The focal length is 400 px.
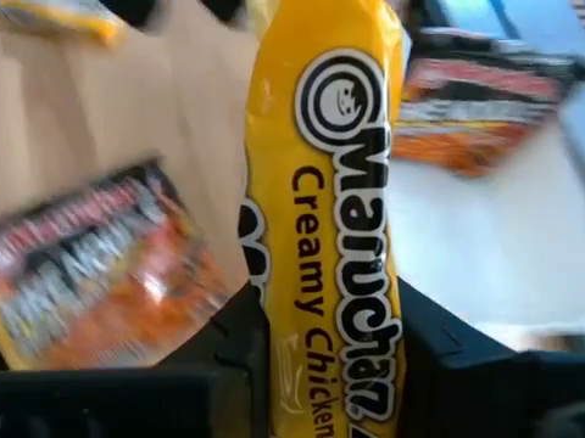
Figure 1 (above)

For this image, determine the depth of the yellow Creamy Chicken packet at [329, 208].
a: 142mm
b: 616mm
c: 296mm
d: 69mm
d

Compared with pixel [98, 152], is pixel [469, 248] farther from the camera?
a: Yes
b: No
a

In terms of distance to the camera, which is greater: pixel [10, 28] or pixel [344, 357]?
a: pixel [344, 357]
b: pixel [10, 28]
b

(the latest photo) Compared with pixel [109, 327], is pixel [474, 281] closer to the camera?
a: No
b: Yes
a

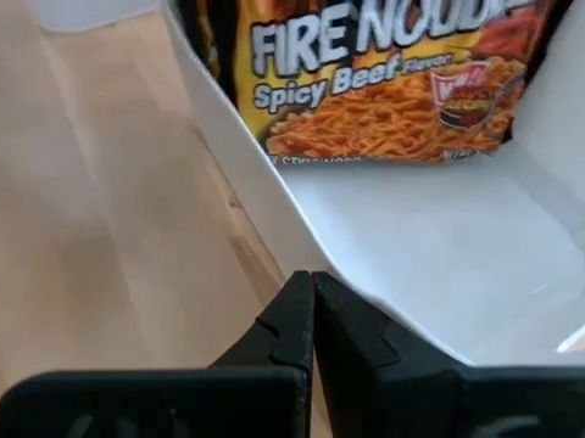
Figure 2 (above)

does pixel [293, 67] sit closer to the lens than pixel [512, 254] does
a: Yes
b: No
a

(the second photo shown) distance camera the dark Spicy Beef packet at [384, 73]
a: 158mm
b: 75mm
a

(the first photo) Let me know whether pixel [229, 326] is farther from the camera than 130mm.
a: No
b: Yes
a

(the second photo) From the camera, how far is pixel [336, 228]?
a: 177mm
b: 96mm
a

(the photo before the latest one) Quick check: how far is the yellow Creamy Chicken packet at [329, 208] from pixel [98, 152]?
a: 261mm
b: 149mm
a

